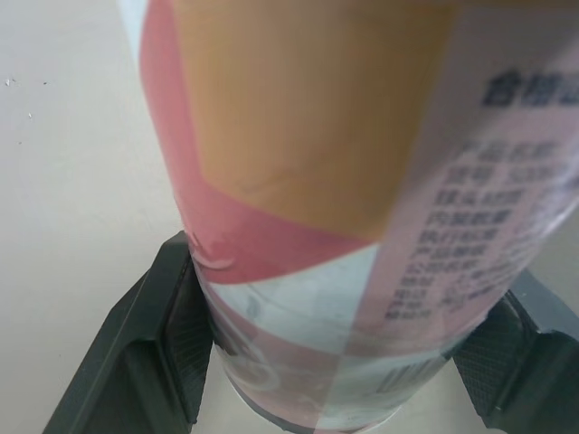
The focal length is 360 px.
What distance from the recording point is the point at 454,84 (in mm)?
39

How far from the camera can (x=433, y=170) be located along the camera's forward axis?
44 millimetres

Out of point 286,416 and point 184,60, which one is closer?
point 184,60

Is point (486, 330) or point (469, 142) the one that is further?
point (486, 330)

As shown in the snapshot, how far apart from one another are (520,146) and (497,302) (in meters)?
0.032

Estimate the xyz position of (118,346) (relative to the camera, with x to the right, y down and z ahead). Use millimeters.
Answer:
(-28, 21, 57)

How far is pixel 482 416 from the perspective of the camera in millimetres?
69

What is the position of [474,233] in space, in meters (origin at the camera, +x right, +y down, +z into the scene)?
(0.026, 0.003, 0.051)

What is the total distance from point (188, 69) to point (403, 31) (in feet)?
0.088

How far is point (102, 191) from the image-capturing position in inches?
4.62

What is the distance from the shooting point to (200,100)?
0.048 metres

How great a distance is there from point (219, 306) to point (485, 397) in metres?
0.054

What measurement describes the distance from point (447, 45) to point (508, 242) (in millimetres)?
33

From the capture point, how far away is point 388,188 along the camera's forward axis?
0.150ft

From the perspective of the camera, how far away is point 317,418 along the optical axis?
6.9 cm

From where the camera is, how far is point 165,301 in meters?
0.061

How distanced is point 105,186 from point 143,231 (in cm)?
2.1

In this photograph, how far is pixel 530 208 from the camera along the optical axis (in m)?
0.050

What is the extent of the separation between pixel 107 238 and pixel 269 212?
0.082 meters

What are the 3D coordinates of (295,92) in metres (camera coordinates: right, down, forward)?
(0.000, -0.014, 0.041)

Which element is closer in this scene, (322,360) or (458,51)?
(458,51)
